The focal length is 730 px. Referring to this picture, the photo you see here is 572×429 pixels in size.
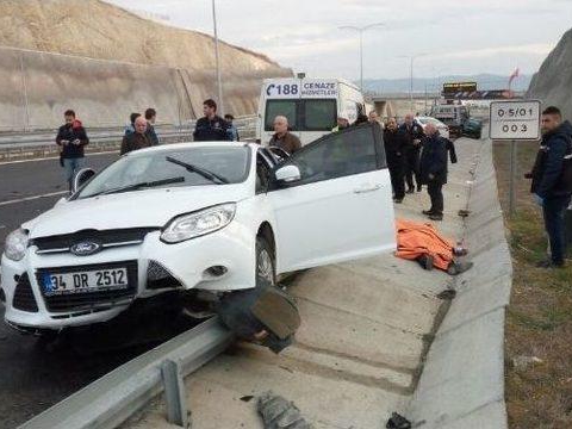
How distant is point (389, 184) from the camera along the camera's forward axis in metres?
6.62

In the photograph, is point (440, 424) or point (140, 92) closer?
point (440, 424)

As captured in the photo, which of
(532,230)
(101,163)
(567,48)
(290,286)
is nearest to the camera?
(290,286)

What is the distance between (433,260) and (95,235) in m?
5.51

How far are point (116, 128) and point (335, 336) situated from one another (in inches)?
1378

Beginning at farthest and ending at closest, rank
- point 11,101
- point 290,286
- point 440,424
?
point 11,101
point 290,286
point 440,424

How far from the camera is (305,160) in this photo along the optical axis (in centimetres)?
654

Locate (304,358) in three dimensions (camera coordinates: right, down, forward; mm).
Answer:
(150, 1162, 5873)

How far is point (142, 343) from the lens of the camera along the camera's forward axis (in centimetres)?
574

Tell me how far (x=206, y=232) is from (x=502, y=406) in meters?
2.22

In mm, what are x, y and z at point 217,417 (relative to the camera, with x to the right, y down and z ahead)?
(-438, 1300, 4653)

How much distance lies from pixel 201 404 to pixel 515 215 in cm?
882

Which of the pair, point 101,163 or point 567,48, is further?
point 567,48

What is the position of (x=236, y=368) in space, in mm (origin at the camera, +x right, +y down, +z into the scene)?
(-362, 1132, 5332)

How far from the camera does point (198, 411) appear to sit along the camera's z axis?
15.3 ft

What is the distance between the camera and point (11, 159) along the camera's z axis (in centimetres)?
2568

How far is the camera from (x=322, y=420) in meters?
4.94

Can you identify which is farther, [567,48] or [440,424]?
[567,48]

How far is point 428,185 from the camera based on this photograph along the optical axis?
524 inches

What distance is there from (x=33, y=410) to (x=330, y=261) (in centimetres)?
283

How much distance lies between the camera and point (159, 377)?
14.5 ft

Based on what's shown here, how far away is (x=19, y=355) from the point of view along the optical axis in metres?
5.57

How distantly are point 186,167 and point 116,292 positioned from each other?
1.83 meters
